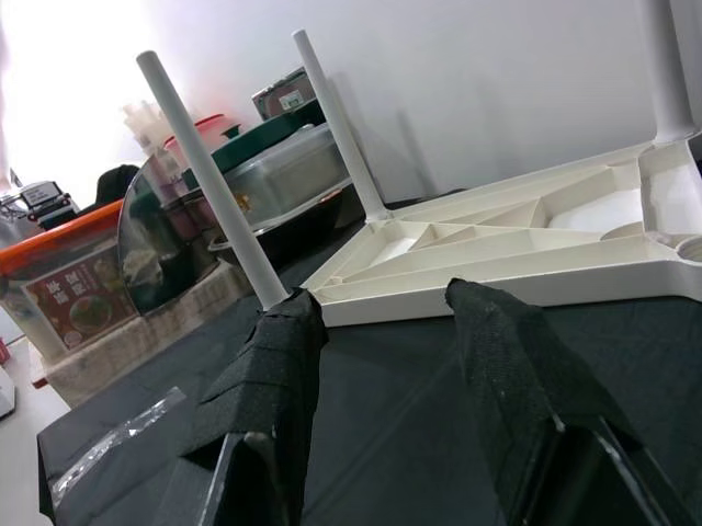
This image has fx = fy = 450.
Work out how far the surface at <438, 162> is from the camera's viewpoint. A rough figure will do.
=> approx. 35 in
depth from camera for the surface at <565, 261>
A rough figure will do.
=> approx. 16 in
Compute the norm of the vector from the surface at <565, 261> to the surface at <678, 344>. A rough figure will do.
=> approx. 5 in
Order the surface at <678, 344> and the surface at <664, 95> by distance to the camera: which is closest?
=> the surface at <678, 344>
